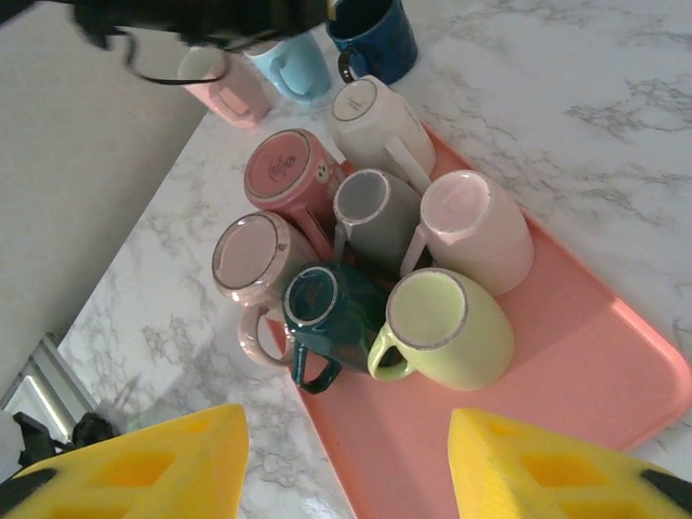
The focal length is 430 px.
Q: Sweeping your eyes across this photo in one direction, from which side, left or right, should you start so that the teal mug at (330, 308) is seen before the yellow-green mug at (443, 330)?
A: Left
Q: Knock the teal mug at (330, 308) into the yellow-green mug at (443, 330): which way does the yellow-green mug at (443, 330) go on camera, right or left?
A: Right
